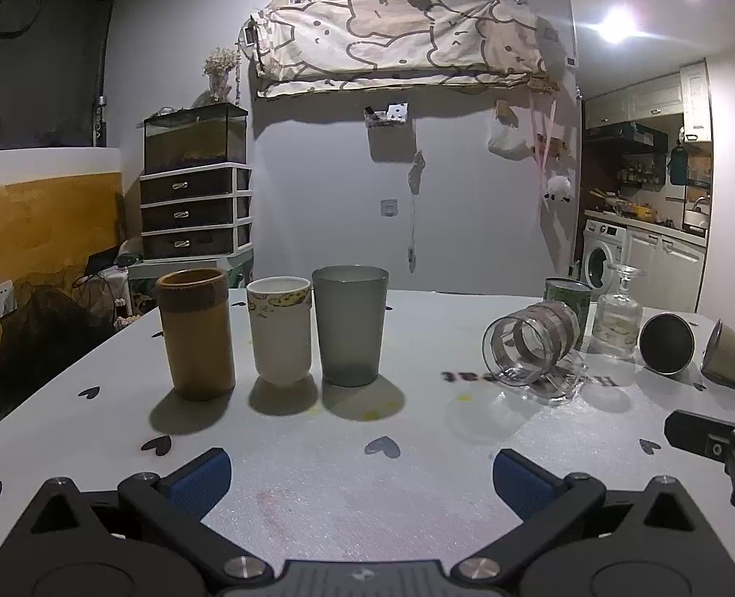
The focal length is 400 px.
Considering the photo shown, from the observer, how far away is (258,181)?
1.27m

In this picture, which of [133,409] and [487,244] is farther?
[487,244]

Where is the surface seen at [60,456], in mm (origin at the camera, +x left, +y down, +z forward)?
(266, 124, 247)

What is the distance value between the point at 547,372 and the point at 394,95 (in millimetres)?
1076

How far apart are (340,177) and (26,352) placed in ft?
3.43

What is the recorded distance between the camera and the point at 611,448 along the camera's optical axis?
0.913 ft

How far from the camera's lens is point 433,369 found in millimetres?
429

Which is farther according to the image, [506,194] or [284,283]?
[506,194]

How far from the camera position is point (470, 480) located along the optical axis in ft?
0.83

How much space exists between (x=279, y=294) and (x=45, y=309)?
81.5 cm

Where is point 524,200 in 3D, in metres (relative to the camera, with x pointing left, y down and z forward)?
(-0.518, -0.340, 1.230)

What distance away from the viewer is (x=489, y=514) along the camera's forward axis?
0.724 ft

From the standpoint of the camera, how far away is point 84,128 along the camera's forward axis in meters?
1.10

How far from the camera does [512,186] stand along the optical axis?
122.3cm

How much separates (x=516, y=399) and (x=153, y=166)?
47.47 inches

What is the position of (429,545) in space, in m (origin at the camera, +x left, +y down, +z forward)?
(-0.037, 0.142, 0.198)

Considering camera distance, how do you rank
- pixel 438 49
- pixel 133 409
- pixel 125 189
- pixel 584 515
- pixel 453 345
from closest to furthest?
1. pixel 584 515
2. pixel 133 409
3. pixel 453 345
4. pixel 438 49
5. pixel 125 189

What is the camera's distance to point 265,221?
130.3 centimetres

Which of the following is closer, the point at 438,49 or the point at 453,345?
the point at 453,345

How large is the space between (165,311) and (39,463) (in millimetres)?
184

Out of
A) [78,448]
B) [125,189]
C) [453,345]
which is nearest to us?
[78,448]

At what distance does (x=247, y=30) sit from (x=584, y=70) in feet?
7.56

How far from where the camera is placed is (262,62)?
3.565ft
